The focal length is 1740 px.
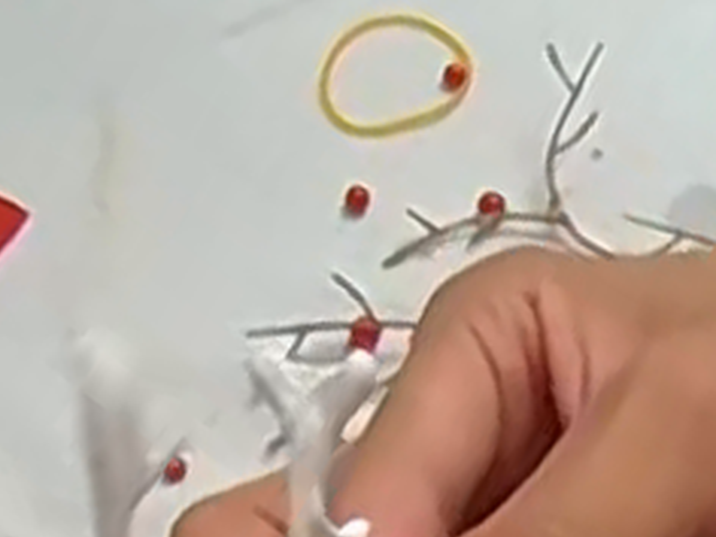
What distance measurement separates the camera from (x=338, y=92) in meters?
0.51

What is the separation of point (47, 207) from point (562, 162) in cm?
14.4

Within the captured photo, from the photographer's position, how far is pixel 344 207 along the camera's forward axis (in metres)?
0.48

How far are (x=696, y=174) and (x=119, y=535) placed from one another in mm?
195

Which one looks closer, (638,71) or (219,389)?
(219,389)

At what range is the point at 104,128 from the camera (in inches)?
19.66

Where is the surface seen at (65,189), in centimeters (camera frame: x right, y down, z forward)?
(-8.1, -2.2, 48.5)

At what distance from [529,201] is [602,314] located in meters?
0.25

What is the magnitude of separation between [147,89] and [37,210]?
51 millimetres

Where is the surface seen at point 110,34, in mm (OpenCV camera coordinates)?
(-73, -69, 521)

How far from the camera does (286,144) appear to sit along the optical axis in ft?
1.64

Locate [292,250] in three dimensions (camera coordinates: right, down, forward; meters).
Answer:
(-0.018, -0.005, 0.474)

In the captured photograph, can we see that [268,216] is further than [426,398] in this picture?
Yes

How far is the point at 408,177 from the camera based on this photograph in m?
0.49

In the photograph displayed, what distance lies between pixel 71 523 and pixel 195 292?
74mm

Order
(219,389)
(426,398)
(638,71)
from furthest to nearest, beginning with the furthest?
(638,71)
(219,389)
(426,398)

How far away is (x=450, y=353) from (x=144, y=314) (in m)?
0.24

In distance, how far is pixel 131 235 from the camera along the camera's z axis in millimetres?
477

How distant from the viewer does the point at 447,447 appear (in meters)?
0.22

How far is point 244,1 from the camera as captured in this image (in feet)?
1.75

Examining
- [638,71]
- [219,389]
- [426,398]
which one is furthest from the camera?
[638,71]

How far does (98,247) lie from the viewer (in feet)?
1.56
